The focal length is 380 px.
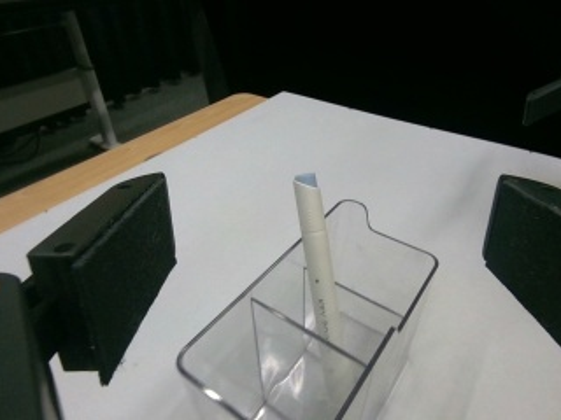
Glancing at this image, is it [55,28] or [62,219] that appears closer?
[62,219]

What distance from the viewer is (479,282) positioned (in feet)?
0.980

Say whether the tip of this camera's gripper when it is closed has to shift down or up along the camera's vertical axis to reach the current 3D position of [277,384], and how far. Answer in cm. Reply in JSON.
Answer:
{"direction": "down", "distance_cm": 10.5}

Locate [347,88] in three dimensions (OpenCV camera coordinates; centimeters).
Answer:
(18.1, -32.5, 100.5)

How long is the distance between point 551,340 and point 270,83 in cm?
117.3

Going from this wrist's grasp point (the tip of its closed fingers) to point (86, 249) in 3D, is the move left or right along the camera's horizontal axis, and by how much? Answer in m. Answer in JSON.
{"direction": "left", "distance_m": 0.051}

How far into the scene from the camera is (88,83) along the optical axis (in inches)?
66.13

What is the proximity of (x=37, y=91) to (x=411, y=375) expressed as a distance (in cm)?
180.3

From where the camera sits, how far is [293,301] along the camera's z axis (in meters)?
0.207

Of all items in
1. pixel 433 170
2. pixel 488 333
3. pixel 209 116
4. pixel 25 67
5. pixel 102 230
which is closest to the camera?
pixel 102 230

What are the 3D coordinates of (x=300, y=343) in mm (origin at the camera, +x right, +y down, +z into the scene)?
(11, 71, 200)

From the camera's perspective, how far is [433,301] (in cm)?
28.7

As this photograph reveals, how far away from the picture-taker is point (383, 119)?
541 millimetres

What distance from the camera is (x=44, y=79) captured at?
163.7 cm

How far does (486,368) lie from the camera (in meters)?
0.241

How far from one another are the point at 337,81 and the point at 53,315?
104.6 centimetres

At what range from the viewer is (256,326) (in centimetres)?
18.7

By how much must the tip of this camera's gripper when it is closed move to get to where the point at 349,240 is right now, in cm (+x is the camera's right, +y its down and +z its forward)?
(2.7, 1.7, 12.1)

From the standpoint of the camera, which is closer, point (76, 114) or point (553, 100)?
point (553, 100)

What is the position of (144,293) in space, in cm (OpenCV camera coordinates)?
(-3.1, 1.9, 9.0)

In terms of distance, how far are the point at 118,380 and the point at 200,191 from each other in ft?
0.700

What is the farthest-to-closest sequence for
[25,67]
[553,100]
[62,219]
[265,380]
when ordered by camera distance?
[25,67], [62,219], [553,100], [265,380]

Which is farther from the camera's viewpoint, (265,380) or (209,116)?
(209,116)

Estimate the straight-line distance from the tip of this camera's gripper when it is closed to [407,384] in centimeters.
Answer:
17.8

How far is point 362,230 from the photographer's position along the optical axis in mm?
222

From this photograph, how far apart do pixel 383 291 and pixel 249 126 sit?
0.365 meters

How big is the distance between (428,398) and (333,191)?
22.9 cm
